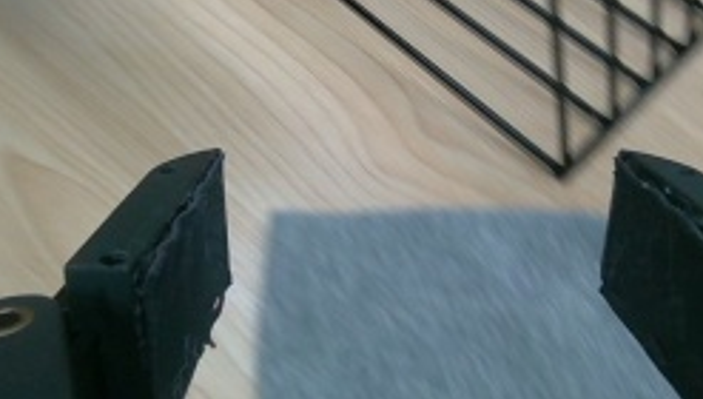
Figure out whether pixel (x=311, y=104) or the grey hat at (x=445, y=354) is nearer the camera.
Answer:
the grey hat at (x=445, y=354)
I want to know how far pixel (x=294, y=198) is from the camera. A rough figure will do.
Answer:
0.23 metres
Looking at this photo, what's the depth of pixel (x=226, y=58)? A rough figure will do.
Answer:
0.26 metres
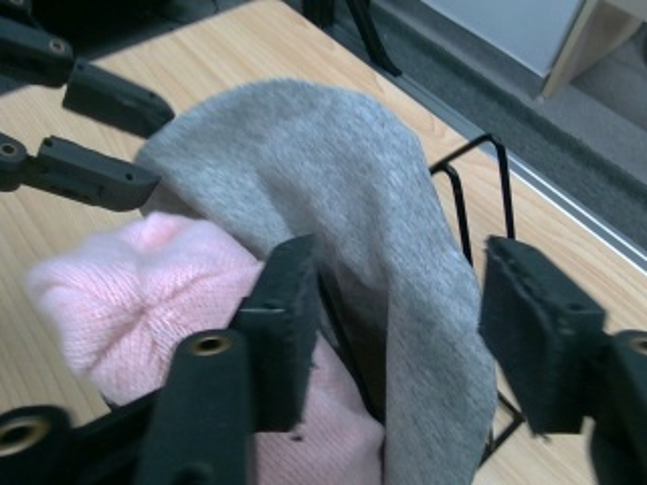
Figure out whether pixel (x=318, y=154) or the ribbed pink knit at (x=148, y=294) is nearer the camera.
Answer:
the ribbed pink knit at (x=148, y=294)
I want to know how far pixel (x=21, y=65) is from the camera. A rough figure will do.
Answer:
0.17 metres
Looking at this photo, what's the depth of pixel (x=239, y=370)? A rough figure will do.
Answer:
0.06 metres
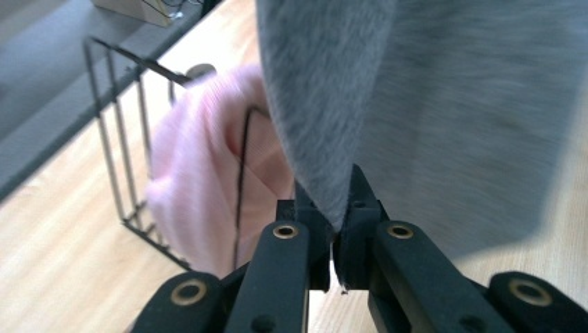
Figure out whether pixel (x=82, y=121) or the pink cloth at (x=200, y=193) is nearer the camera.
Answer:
the pink cloth at (x=200, y=193)
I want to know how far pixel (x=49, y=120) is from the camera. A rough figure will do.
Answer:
1.25 metres
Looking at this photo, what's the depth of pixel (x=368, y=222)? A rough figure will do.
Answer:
0.08 metres
